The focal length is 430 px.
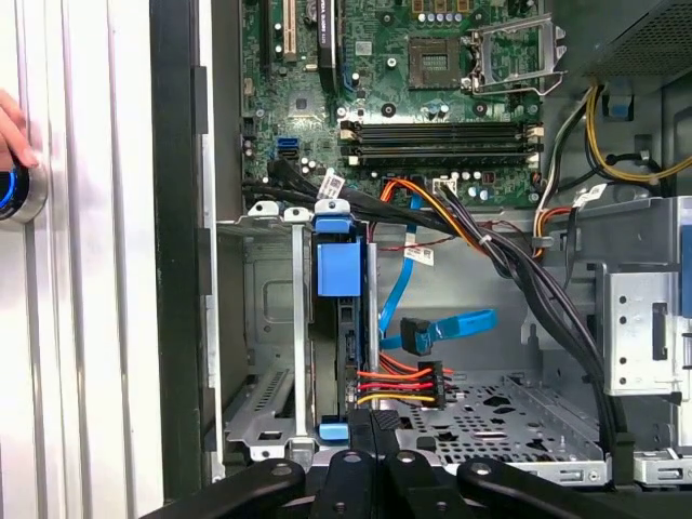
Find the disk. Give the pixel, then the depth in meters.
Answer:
[338,271], 0.213 meters

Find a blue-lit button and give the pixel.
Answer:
[9, 191]

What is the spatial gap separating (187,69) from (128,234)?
224 mm

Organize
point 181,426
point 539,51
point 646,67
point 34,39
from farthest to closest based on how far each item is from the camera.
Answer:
point 34,39 → point 539,51 → point 646,67 → point 181,426

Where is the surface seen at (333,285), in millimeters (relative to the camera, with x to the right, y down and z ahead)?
(-5, 11, 213)

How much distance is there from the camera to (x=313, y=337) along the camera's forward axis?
220mm

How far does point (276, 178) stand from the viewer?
0.338 meters

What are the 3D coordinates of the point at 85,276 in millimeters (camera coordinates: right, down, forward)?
(-227, 10, 376)

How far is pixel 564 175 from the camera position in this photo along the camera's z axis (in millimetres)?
359

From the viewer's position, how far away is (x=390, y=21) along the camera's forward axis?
1.145ft

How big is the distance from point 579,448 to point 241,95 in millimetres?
343

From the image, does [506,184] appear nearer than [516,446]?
No

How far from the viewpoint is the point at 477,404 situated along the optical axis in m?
0.317

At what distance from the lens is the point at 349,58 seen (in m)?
0.350

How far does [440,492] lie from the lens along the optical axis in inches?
3.85

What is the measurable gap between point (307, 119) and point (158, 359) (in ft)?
0.755

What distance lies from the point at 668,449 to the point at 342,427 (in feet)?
0.541

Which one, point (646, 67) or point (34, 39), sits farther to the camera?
point (34, 39)

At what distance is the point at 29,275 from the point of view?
376 mm
